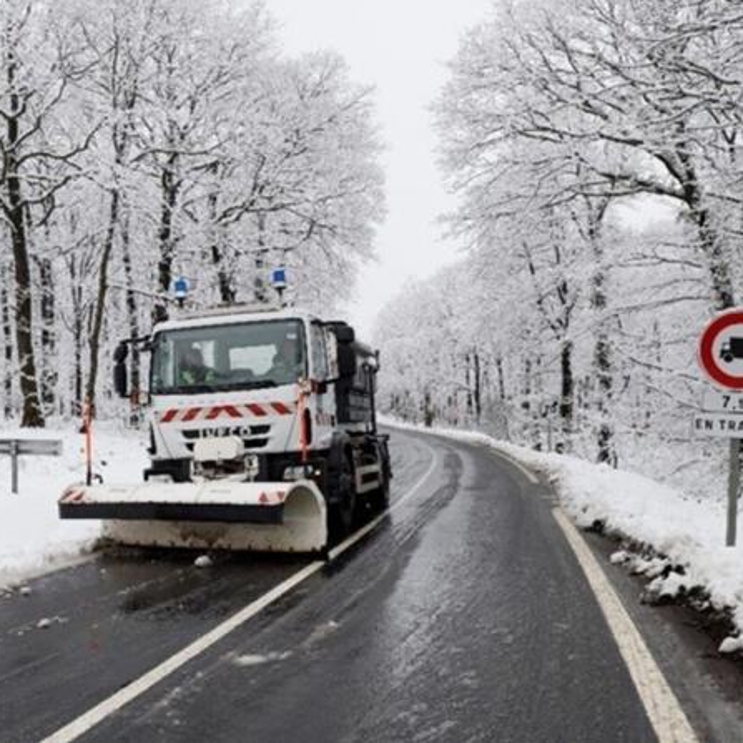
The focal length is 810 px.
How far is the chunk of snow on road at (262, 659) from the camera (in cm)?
516.4
